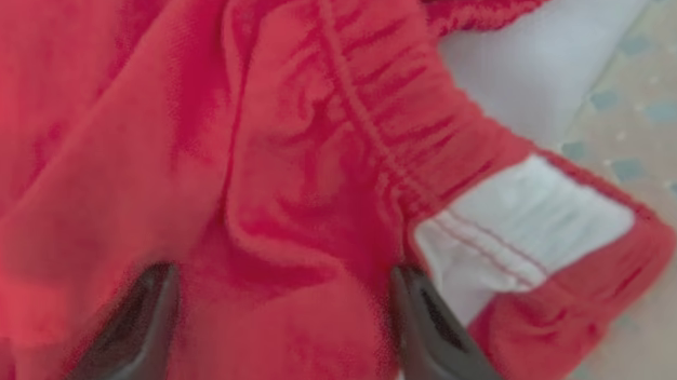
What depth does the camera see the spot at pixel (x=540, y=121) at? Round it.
about 14 centimeters
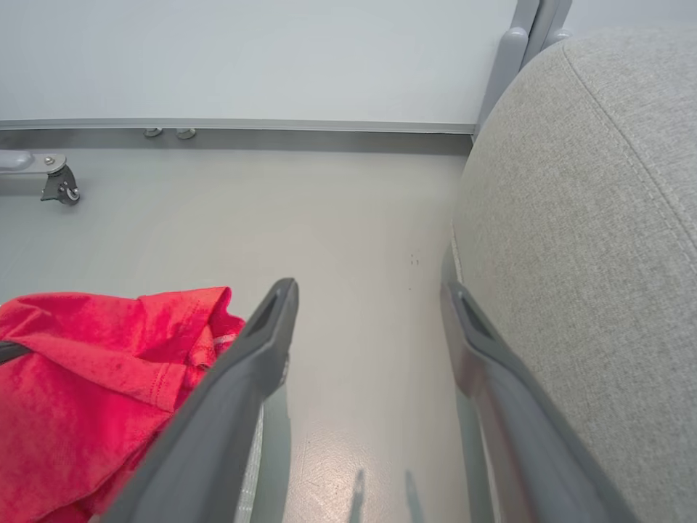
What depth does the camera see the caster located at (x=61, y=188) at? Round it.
about 59 centimeters
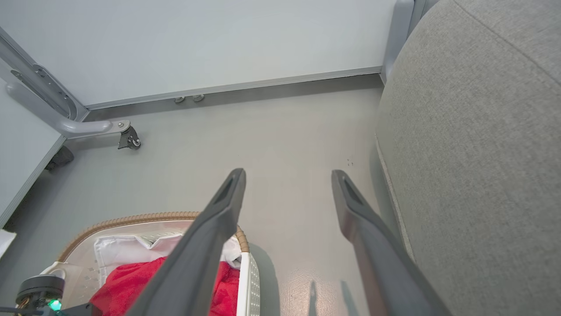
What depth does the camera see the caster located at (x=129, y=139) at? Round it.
about 60 centimeters
